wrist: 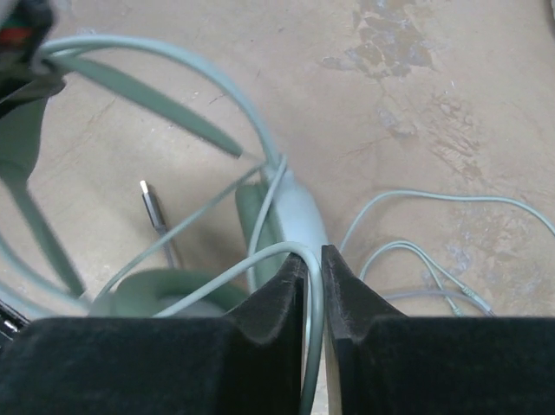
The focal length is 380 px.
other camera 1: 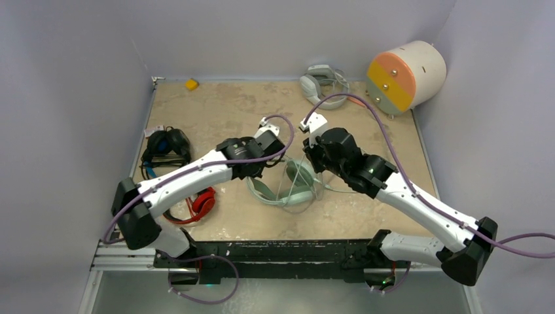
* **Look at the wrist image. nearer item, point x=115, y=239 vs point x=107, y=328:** point x=107, y=328
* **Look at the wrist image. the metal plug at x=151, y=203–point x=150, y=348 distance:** 35.4 centimeters
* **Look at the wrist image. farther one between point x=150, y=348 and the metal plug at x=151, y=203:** the metal plug at x=151, y=203
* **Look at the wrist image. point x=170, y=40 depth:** 39.2 centimeters
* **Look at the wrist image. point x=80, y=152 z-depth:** 38.3 centimeters
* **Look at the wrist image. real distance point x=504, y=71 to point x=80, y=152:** 44.0 centimeters
